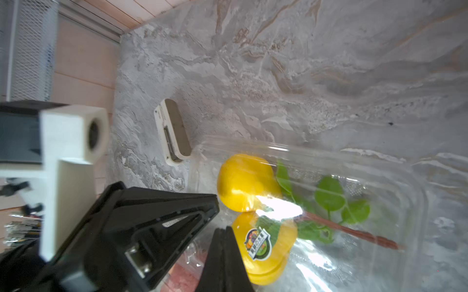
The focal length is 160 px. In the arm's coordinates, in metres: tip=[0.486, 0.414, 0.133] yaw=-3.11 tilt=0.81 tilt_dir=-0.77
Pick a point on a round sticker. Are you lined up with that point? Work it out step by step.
Round sticker: at (258, 244)
Spot straight below the gripper: (264, 212)
Error right in the picture ≈ -0.001 m
Error up in the picture ≈ -0.021 m
Picture right, in the arm's axes = (cos(yaw), sin(yaw)) = (cos(-3.11), sin(-3.11)) = (-1.000, -0.032)
Picture up, in the arm's axes = (-sin(yaw), cos(yaw)) = (0.032, -1.000)
Move = error right × picture right + error up × picture up = -0.001 × (-1.000, -0.032) + (-0.021) × (0.032, -1.000) = (0.000, 0.021) m
New position = tip + move = (0.486, 0.414) + (0.000, 0.021) = (0.486, 0.435) m
Distance to move = √(0.000² + 0.021²) = 0.021 m
Lined up (within 0.02 m)? 0.021 ≥ 0.02, so no
